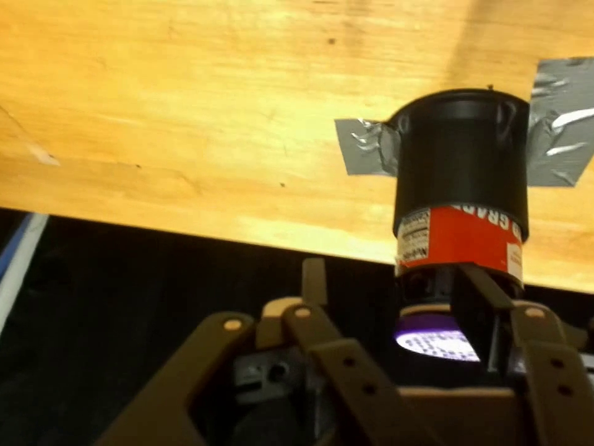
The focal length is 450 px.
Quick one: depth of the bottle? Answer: 9.5 inches
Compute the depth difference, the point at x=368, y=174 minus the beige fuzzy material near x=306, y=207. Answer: beige fuzzy material not found
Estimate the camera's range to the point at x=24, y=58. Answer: 12.2 inches
